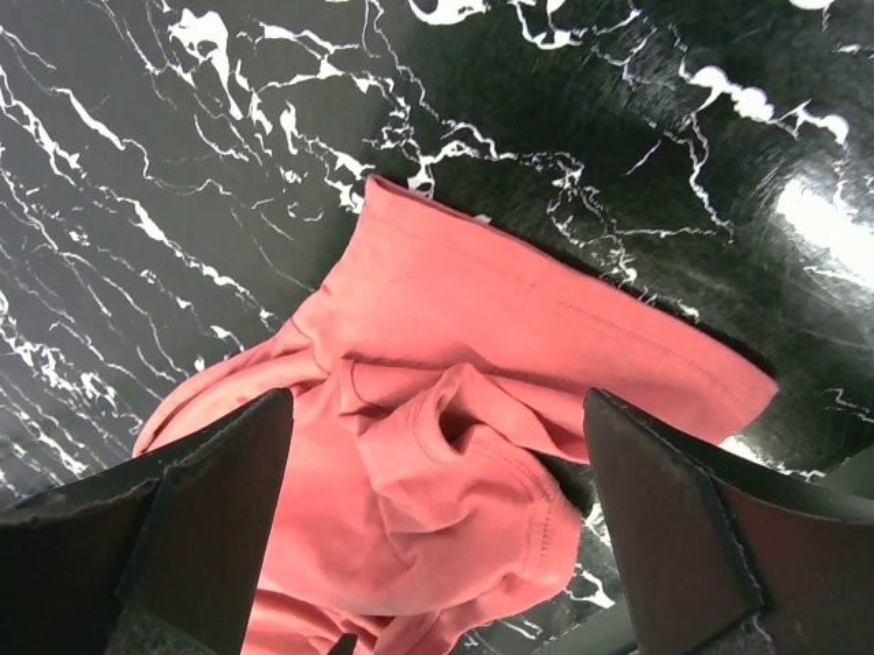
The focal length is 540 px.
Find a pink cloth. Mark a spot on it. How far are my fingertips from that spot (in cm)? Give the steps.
Where the fingertips would meet: at (436, 403), depth ≈ 14.9 cm
Pink cloth: at (444, 355), depth ≈ 26.9 cm
Forward = object depth − fingertip depth = 26.9 − 14.9 = 12.0 cm
Right of the fingertips ≈ 0.3 cm
Down from the fingertips ≈ -0.8 cm
Straight-line distance = √(forward² + right² + down²) = √(12.0² + 0.3² + (-0.8)²) = 12.0 cm
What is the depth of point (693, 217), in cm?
20.1
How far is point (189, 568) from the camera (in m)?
0.09
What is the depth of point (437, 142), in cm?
23.3
